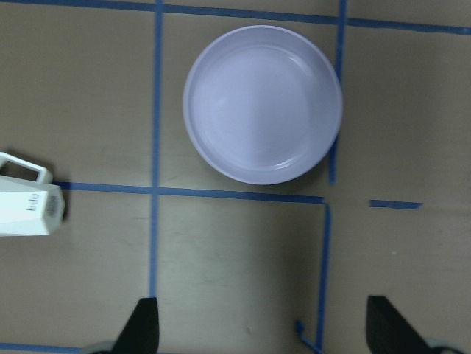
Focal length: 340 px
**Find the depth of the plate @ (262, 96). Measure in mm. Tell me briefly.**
From the lens, the plate @ (262, 96) is about 453 mm away.

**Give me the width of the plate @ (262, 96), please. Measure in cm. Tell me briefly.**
Edge to edge, the plate @ (262, 96) spans 20.2 cm.

